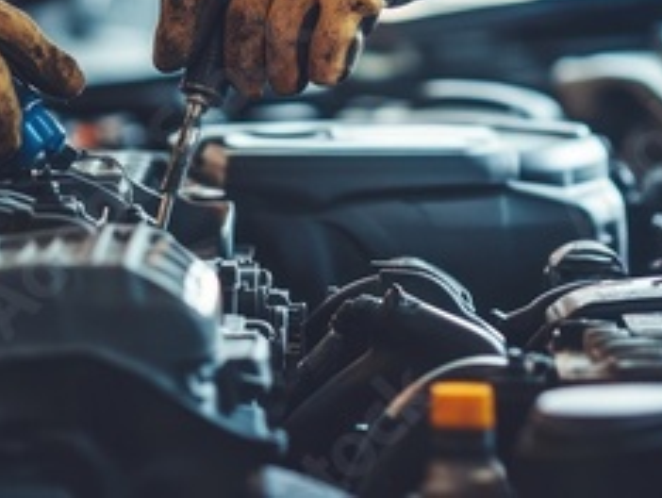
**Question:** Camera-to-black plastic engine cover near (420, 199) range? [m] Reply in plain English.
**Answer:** The depth of the black plastic engine cover near (420, 199) is 1.34 meters.

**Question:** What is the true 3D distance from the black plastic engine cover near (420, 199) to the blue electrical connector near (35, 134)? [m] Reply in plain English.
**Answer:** Between the black plastic engine cover near (420, 199) and the blue electrical connector near (35, 134), the distance is 0.23 meters.

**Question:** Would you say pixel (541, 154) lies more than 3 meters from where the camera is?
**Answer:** Nope

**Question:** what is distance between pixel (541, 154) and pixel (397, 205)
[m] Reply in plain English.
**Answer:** The distance separating pixel (541, 154) and pixel (397, 205) is roughly 0.09 meters.

